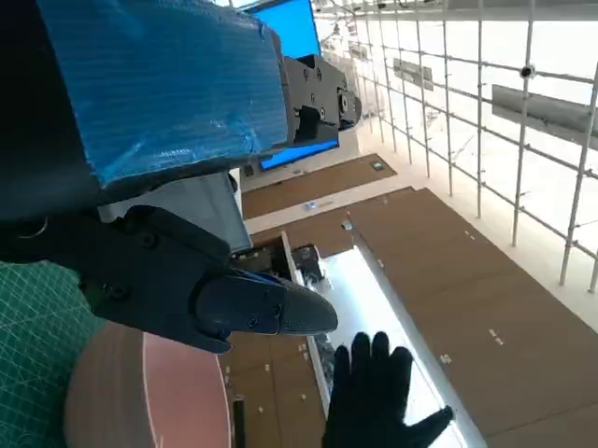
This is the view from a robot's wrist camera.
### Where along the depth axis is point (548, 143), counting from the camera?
9.8 feet

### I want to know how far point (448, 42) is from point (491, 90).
2.6 feet

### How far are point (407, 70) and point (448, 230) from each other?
7.5 feet

